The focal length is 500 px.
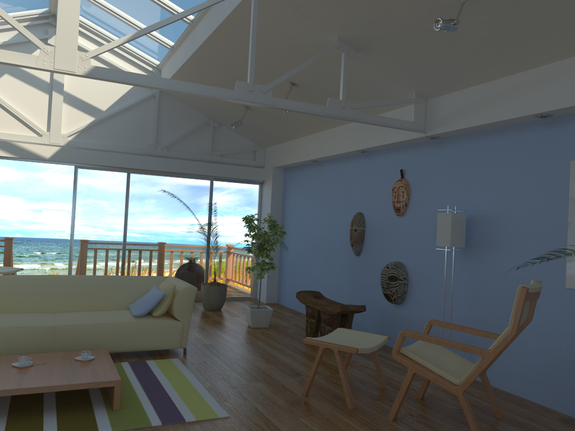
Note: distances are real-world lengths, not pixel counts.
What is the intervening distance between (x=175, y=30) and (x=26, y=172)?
331 inches

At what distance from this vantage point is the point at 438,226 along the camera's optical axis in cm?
453

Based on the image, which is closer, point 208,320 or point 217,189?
point 208,320

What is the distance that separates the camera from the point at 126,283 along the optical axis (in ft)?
16.8

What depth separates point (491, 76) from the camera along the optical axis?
13.4 feet

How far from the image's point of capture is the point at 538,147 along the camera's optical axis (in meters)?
3.93

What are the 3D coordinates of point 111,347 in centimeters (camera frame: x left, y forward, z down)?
(154, 435, 115)

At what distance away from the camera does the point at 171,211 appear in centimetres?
772

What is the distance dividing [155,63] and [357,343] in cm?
557

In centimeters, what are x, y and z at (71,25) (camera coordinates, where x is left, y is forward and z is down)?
(149, 344, -131)

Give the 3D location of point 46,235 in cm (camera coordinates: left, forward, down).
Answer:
(625, 1290, 53)

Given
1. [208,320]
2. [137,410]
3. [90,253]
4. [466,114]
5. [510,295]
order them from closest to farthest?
1. [137,410]
2. [510,295]
3. [466,114]
4. [208,320]
5. [90,253]

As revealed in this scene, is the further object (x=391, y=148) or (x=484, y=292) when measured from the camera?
(x=391, y=148)

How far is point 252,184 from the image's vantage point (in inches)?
329

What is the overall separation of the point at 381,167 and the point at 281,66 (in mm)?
1611

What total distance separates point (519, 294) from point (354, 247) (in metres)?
3.18

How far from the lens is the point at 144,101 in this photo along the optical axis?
757 cm

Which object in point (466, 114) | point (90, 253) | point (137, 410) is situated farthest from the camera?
point (90, 253)

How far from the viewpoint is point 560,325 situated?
12.1 feet

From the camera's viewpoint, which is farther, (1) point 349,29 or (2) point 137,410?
(1) point 349,29

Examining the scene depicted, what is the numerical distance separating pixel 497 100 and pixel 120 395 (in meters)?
3.61

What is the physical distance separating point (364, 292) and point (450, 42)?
3.08 meters

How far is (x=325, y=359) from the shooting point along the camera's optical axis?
15.7ft
